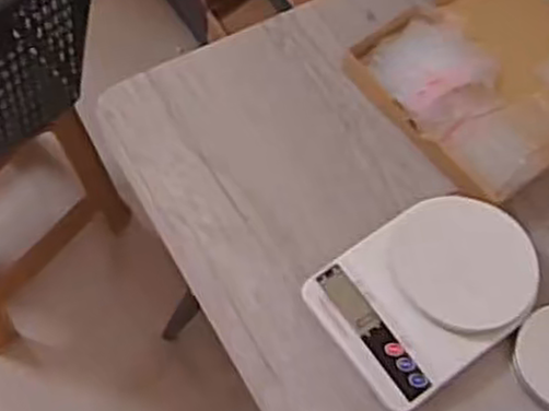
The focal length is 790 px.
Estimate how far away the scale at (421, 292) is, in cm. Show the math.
Endpoints: (345, 357), (519, 223)
Real size ≈ 17.9 cm
Apparent size = √((519 − 345)² + (357 − 223)²) = 220 px
Distance from the camera = focal length × real size ÷ apparent size = 790 × 17.9 ÷ 220 = 64.3 cm
